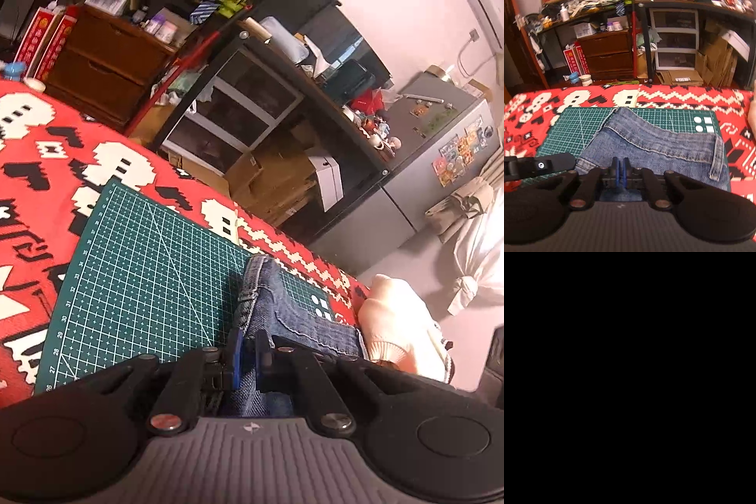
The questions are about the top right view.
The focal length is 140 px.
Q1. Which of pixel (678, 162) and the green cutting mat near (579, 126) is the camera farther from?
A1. It's the green cutting mat near (579, 126).

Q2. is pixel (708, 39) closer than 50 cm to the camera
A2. no

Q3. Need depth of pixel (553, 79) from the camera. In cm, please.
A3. 159.6 cm, roughly.

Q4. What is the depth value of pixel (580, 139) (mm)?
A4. About 226 mm.

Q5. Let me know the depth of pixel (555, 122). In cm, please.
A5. That's 27.1 cm.

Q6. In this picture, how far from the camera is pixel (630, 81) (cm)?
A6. About 117.9 cm from the camera.

